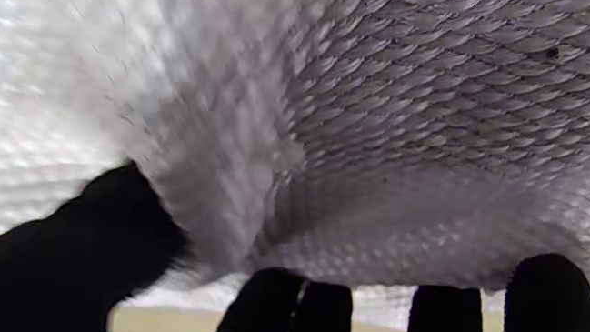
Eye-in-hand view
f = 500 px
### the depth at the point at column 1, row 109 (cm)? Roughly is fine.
Close to 10 centimeters.

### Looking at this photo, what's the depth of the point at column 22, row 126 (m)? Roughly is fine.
Around 0.10 meters.

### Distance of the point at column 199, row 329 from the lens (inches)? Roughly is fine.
10 inches.

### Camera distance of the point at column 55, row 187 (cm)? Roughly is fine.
The camera is 11 centimeters from the point at column 55, row 187.

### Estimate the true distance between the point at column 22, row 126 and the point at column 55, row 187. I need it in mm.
Looks like 16 millimeters.

